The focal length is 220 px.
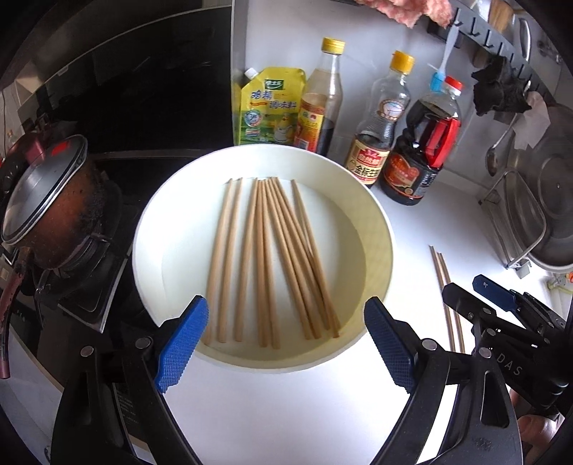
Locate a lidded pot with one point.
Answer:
[54,200]

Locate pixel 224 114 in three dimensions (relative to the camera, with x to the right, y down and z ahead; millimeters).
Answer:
(-111, -220, 334)

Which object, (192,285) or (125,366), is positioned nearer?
(125,366)

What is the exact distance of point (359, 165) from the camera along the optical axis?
1.109ft

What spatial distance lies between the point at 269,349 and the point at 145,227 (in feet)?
0.624

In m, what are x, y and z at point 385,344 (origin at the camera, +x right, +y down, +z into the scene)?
(0.045, 0.048, 0.084)

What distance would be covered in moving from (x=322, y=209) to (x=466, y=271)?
0.311 metres

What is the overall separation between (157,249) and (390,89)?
1.229 ft

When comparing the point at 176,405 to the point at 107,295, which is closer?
the point at 176,405

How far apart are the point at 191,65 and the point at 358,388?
520 millimetres

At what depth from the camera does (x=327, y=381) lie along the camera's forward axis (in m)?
0.210

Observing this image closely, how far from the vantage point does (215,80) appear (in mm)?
277

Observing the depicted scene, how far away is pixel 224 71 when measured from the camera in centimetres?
26.3

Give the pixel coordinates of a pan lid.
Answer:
(530, 222)

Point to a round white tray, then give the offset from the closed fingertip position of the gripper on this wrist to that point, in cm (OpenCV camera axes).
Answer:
(380, 229), offset (11.5, -4.6, 12.2)

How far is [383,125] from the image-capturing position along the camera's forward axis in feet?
0.901

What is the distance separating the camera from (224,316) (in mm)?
216

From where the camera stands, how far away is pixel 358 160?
1.091 ft

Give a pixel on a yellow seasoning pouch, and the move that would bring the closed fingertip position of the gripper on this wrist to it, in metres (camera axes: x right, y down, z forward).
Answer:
[269, 104], offset (-0.034, -0.294, 0.235)

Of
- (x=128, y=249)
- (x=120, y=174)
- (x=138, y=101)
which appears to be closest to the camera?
(x=128, y=249)

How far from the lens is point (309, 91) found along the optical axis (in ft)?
0.900
